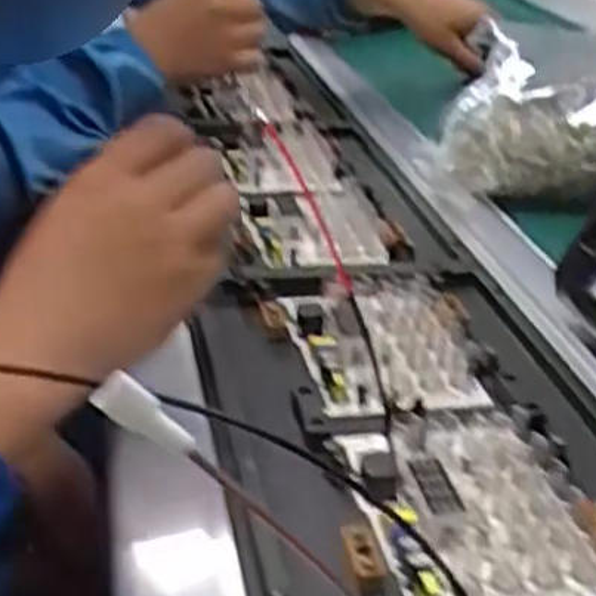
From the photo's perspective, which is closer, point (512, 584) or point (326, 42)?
point (512, 584)

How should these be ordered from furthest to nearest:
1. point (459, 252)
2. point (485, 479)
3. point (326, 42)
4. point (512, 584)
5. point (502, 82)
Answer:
point (326, 42)
point (502, 82)
point (459, 252)
point (485, 479)
point (512, 584)

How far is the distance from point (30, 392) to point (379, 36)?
2.872 ft

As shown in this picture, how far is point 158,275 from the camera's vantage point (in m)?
0.469

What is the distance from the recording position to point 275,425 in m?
0.481

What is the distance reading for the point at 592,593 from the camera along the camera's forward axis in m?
0.396

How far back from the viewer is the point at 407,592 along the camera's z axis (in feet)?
1.288

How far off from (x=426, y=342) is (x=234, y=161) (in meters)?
0.346

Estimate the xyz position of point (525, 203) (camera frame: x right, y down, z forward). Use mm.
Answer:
(181, -75, 795)

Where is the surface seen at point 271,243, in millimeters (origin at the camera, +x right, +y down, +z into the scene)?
(-18, -38, 706)

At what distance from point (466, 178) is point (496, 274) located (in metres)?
0.136

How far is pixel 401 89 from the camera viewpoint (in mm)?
1249

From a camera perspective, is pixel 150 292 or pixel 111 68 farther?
pixel 111 68

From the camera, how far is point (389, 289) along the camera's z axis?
24.68 inches

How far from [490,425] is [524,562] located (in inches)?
3.72

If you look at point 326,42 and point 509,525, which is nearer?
point 509,525

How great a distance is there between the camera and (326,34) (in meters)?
1.221

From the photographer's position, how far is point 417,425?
492 millimetres

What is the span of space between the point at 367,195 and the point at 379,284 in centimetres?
17.4

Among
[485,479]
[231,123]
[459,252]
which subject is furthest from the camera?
[231,123]

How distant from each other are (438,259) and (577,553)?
30.3cm

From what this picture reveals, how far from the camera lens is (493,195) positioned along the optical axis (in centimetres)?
78.8

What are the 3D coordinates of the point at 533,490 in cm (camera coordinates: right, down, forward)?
(10.6, 8.6, 44.3)
